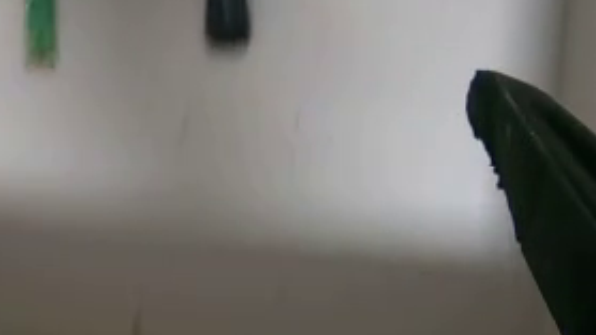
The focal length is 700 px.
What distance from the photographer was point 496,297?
377mm

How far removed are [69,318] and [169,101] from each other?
12.1cm

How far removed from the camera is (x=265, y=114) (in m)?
0.355

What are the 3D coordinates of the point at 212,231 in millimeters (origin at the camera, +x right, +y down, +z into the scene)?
(-44, 32, 354)

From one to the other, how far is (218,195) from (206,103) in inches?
1.84

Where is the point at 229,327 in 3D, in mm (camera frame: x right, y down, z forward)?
(-35, 80, 358)

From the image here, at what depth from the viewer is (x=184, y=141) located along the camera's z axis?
13.78 inches

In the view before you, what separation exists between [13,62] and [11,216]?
0.078m

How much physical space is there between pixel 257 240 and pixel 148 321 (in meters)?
0.068

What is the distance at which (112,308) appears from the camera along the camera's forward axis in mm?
347

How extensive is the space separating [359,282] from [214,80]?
0.124 m

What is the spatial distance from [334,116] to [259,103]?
3.8 centimetres

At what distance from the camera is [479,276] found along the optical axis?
37.5cm

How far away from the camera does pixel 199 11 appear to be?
0.347 m

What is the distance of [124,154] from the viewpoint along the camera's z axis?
1.135 ft

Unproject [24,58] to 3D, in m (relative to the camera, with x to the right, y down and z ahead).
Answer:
(-0.137, -0.055, 0.333)

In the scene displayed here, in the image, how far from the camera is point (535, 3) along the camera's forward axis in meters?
0.357

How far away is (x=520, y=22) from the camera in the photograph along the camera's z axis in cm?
36.3
